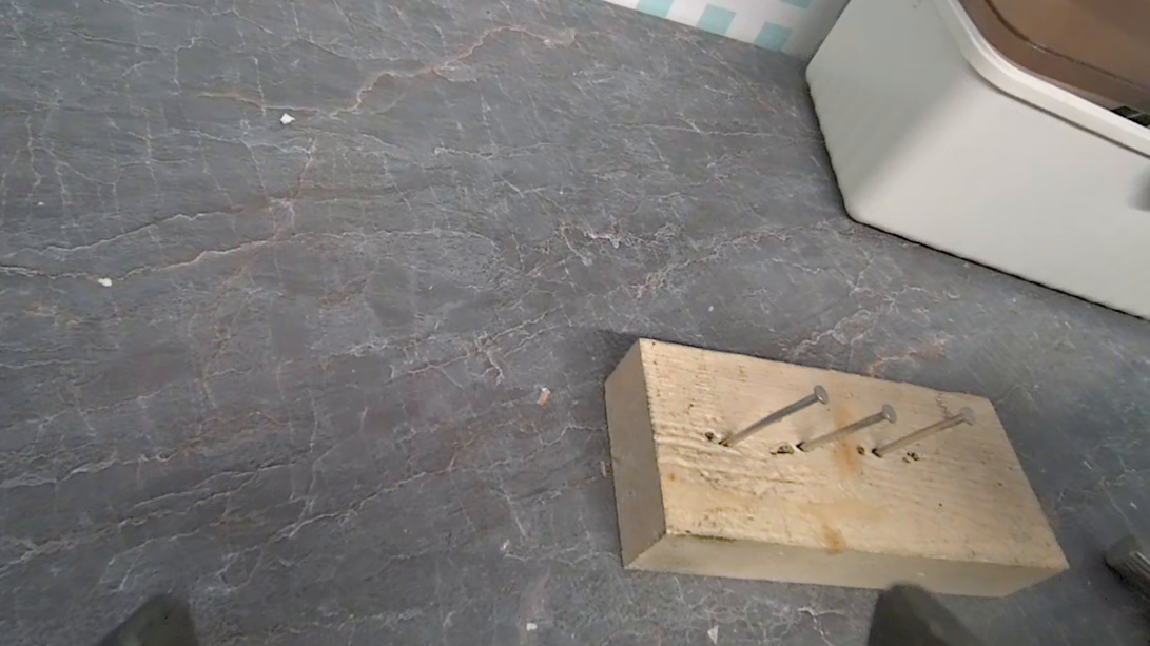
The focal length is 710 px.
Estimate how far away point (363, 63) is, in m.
0.42
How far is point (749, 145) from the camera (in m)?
0.50
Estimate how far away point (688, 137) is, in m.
0.48
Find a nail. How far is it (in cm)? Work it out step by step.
Location: (820, 398)
Edge pixels: (718, 441), (826, 392)
Size in pixels = √((826 - 718)² + (441 - 392)²) = 119 px
Actual size ≈ 4.8 cm
Distance from the camera = focal length · actual size / size in pixels = 710 · 4.8 / 119 = 28.6 cm
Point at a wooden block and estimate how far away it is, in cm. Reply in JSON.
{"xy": [933, 516], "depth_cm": 30.3}
